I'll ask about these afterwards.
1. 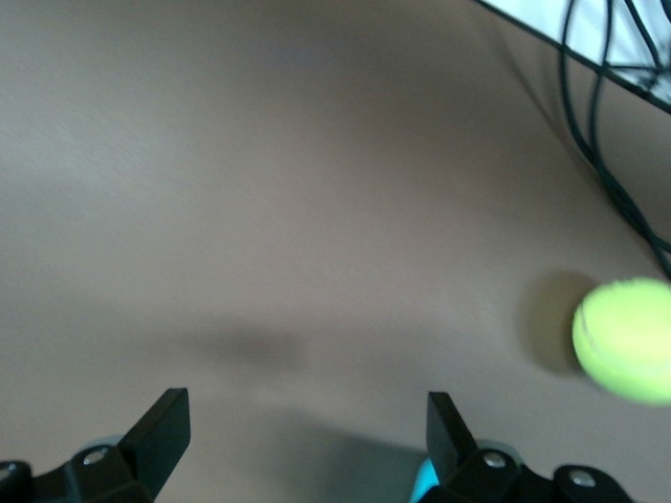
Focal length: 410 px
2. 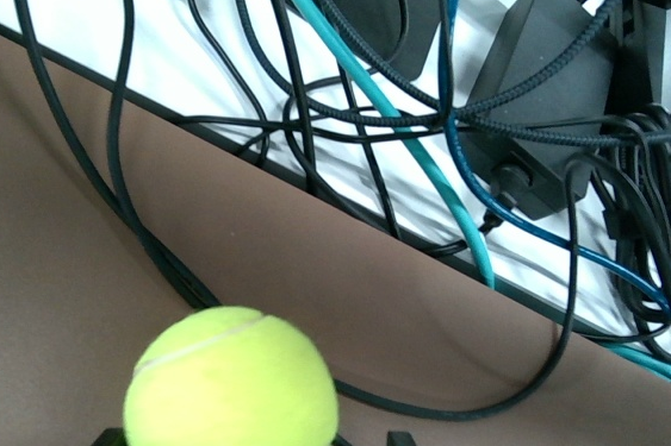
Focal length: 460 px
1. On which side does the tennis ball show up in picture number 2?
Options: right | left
left
